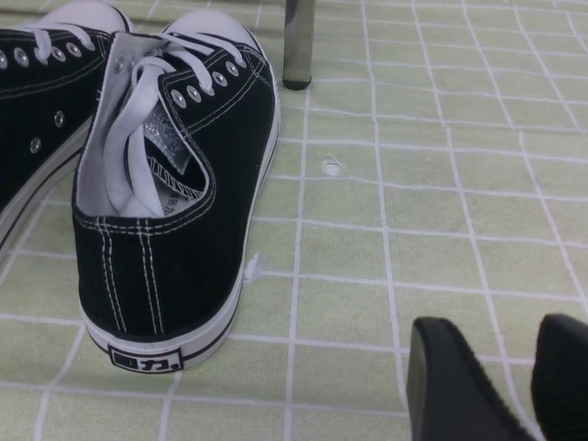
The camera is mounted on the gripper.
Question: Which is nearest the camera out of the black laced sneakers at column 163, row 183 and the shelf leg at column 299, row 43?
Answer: the black laced sneakers

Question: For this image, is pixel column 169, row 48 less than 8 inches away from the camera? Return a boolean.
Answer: false

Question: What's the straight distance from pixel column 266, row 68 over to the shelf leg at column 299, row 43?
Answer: 2.4 inches

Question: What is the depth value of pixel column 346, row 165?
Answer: 14.3 inches

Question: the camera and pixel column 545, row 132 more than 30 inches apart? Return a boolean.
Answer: false

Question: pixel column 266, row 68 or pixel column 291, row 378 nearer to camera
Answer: pixel column 291, row 378

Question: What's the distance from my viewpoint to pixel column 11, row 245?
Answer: 11.9 inches

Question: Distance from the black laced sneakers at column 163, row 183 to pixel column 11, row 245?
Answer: 4.4 inches

